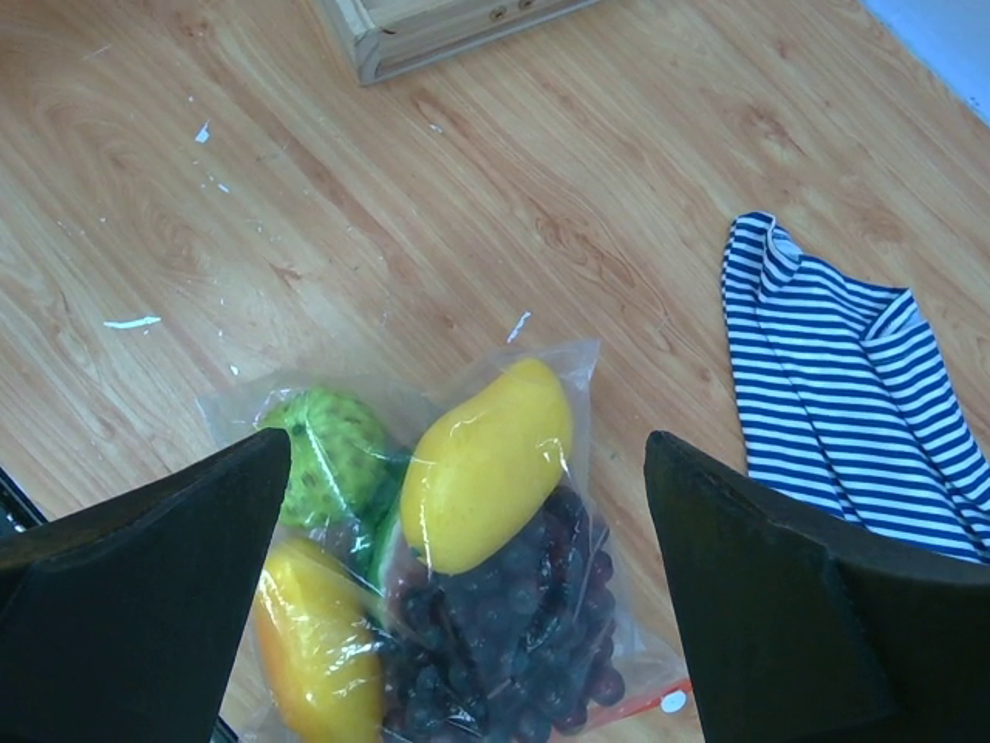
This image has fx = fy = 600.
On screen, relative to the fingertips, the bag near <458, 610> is lower.
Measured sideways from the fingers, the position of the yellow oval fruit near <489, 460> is 0.6 cm right.
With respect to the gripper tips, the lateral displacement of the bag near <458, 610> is 0.9 cm left.
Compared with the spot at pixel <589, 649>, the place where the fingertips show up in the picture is higher.
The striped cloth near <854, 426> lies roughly 35.8 cm from the fingertips.
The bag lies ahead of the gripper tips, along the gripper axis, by 1.5 cm.
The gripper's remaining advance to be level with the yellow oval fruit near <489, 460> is 7.0 cm.
